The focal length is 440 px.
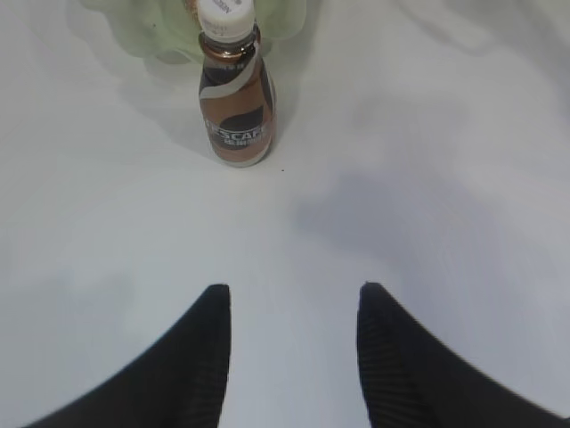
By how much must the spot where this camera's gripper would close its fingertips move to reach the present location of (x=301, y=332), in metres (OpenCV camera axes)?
(0.010, 0.070, 0.216)

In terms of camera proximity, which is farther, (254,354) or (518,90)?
(518,90)

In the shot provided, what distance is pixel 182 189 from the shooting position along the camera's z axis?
0.38 meters

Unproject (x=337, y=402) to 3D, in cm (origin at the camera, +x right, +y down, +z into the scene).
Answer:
(3.7, 14.7, 32.1)

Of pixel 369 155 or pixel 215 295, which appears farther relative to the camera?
pixel 369 155

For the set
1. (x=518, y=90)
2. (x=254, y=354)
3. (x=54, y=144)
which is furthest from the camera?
(x=518, y=90)

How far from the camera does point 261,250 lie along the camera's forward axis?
0.36 m

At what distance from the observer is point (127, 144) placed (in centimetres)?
38.9

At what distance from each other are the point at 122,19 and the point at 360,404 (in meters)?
0.38

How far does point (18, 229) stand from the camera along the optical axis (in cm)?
35.9

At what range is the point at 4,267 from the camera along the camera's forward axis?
34.8cm

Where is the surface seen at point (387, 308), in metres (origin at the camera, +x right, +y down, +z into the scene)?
(0.023, 0.025, 0.101)

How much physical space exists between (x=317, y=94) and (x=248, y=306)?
20.4 centimetres

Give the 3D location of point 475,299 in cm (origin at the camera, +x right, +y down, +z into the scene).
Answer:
(14.9, 7.8, 34.9)

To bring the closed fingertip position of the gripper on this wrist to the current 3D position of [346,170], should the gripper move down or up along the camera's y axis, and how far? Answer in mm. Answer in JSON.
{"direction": "up", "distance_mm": 58}

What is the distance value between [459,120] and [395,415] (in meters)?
0.37

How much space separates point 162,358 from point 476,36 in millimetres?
460

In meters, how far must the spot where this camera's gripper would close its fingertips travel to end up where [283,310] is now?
0.23

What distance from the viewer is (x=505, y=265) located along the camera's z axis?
0.36 m

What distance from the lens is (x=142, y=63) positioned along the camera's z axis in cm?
42.0

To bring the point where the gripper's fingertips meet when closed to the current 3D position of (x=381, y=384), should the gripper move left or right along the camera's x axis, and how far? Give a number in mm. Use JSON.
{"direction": "right", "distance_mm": 19}

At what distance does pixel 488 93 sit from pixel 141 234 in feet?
1.12

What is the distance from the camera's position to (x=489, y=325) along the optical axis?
0.34m

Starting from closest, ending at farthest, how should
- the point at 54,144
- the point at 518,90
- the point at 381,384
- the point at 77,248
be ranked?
the point at 381,384 < the point at 77,248 < the point at 54,144 < the point at 518,90

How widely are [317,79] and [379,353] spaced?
35.5 centimetres

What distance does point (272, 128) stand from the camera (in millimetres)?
355
